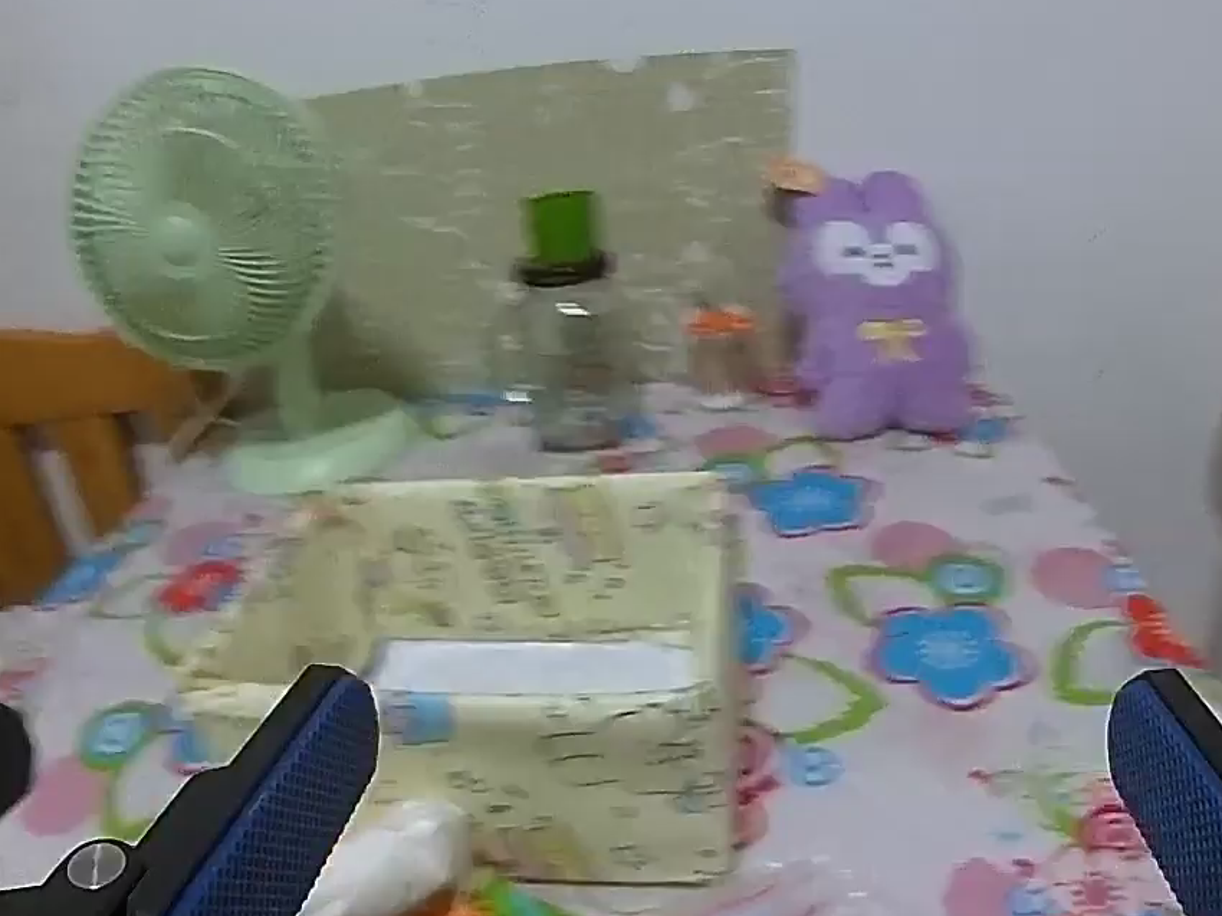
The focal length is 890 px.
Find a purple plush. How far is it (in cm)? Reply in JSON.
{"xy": [871, 265], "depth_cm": 65.2}
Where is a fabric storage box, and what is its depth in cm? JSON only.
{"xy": [600, 778], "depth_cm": 28.0}
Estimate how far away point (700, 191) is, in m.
0.727
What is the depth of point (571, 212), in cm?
60.2
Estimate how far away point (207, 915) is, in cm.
6.1
